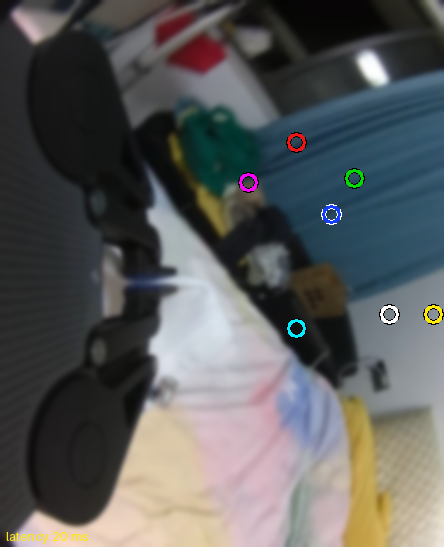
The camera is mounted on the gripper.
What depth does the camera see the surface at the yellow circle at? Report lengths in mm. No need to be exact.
Around 1153 millimeters.
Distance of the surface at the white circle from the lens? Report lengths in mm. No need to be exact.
Around 1404 millimeters.
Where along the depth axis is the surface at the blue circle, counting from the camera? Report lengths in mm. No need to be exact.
Around 1388 millimeters.
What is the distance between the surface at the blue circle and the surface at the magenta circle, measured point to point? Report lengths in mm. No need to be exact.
Around 530 millimeters.
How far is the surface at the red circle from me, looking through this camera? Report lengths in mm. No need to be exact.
Around 1191 millimeters.
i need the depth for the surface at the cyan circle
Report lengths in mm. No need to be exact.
Around 943 millimeters.
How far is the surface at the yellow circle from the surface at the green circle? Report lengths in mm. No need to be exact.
Around 940 millimeters.
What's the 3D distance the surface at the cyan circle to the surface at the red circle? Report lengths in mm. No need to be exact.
Around 963 millimeters.
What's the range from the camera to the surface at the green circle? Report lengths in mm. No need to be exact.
Around 1241 millimeters.
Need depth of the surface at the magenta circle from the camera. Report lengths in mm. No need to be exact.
Around 1266 millimeters.
